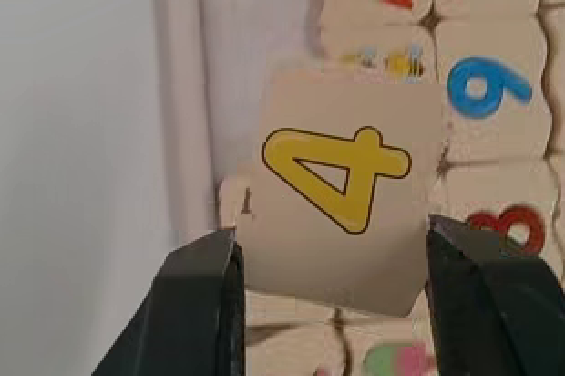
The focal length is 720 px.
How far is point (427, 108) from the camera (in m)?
0.103
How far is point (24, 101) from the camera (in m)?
0.173
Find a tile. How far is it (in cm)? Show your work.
Location: (491, 61)
Opposite edges: (489, 21), (499, 159)
Size in pixels = √((499 − 489)² + (159 − 21)²) = 138 px
Physical size ≈ 3.4 cm
Distance from the camera = focal length × physical size / size in pixels = 720 × 3.4 / 138 = 17.7 cm
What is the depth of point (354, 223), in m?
0.099
